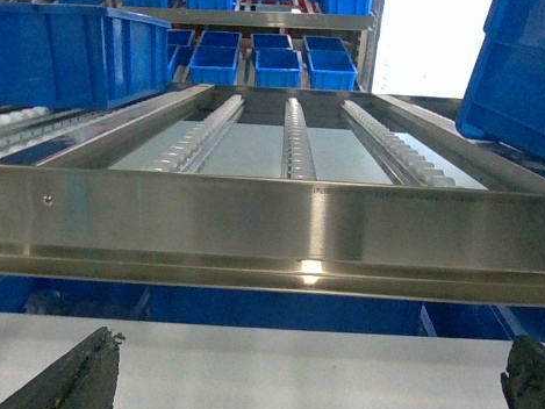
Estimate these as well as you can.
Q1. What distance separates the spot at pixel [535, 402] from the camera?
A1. 8.7 cm

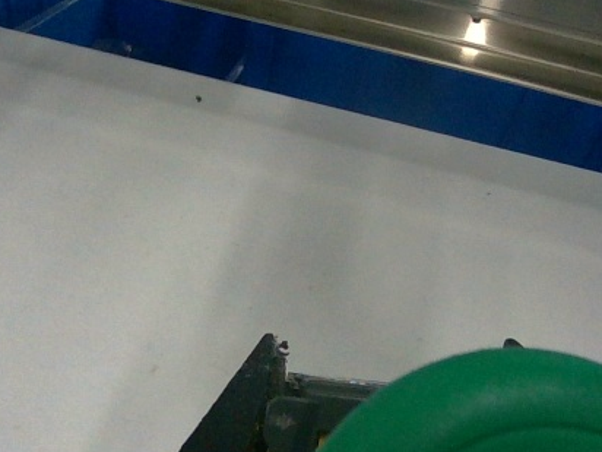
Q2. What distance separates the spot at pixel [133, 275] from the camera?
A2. 31.2 cm

